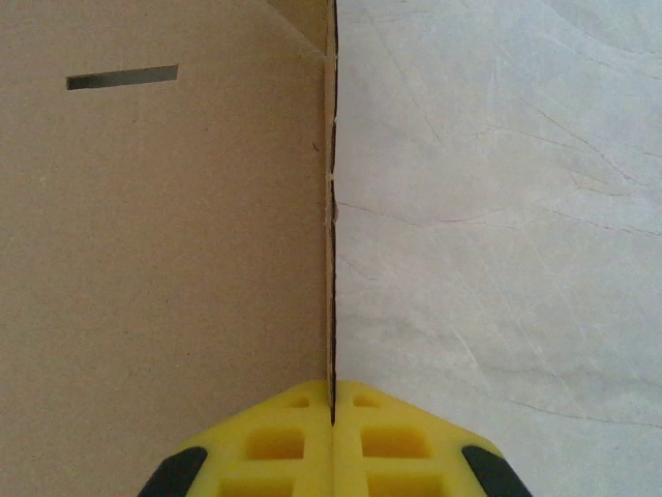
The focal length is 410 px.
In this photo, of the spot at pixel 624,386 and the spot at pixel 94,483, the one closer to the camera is the spot at pixel 94,483.
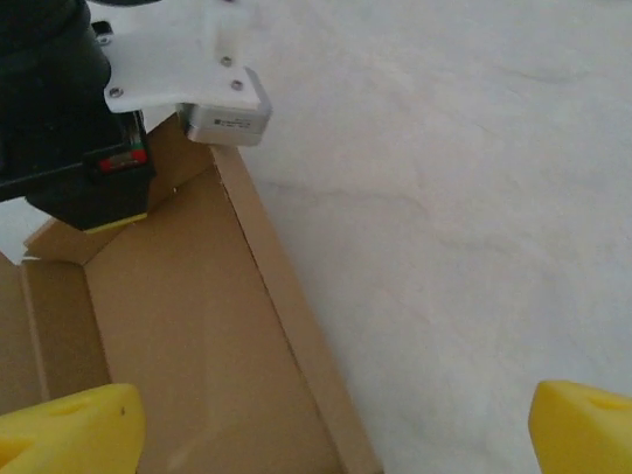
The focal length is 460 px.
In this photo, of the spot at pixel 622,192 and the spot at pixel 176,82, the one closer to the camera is the spot at pixel 176,82.
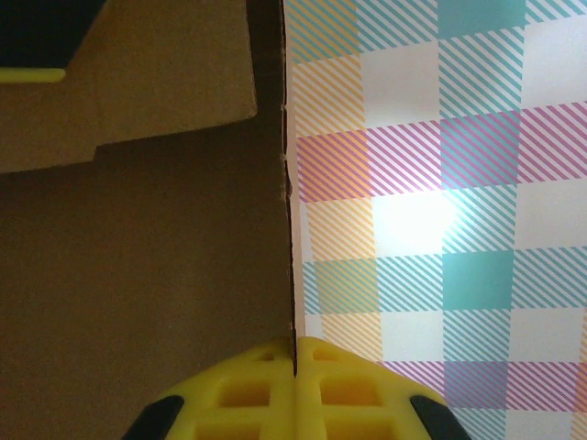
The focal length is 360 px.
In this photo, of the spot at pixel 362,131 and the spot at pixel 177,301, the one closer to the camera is the spot at pixel 177,301.
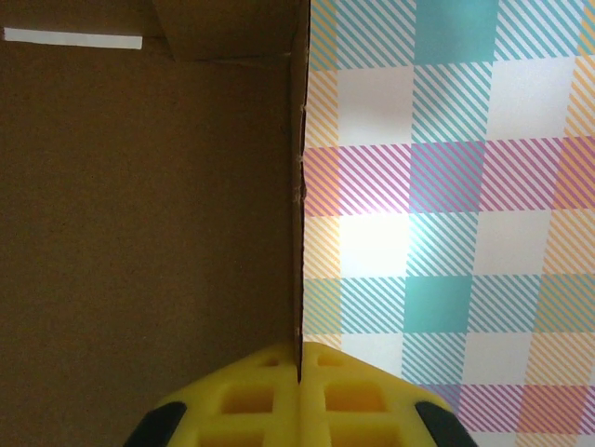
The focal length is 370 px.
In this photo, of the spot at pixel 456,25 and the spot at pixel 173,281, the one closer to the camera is the spot at pixel 173,281.
